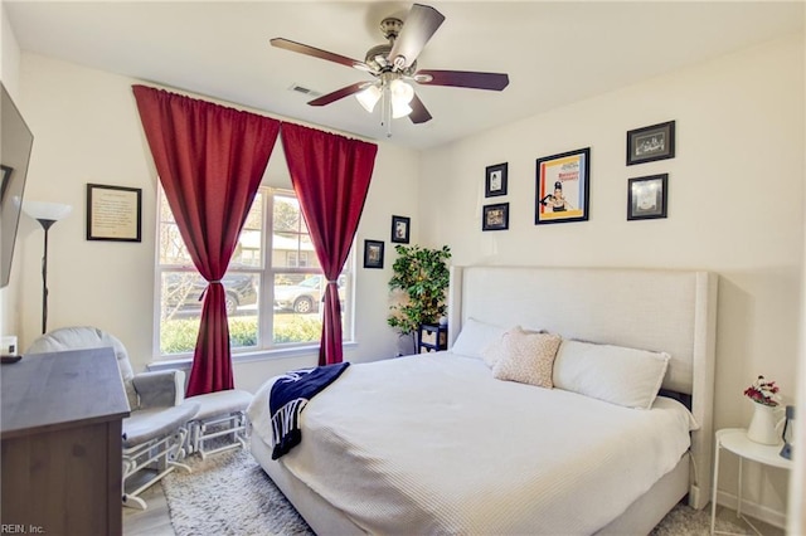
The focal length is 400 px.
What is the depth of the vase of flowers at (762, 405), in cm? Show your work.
Opposite edges: (761, 375), (766, 445)
Physical size ≈ 37.1 cm
Size in the image = √((766 − 761)² + (445 − 375)²) = 70 px
Depth = focal length × physical size ÷ size in the image = 400 × 37.1 ÷ 70 = 212.0 cm
